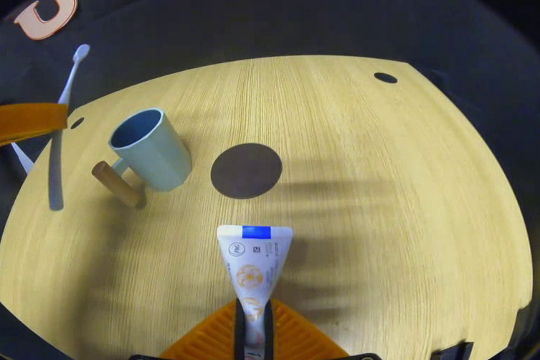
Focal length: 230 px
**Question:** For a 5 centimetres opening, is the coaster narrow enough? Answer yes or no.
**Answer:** no

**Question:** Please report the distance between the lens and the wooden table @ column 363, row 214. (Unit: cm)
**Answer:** about 21.8 centimetres

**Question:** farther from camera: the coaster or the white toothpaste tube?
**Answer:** the coaster

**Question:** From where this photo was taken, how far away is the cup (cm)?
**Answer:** about 21.8 centimetres

